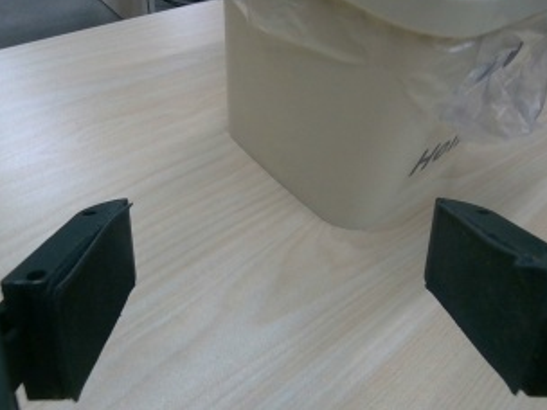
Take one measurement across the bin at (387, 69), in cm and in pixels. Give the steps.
Real size: about 18.2 cm
Edge pixels: (229, 103), (542, 103)
Size in the image = 542 - 229 = 313 px
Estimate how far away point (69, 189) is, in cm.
25.4
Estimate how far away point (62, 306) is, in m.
0.06
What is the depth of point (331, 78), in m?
0.19
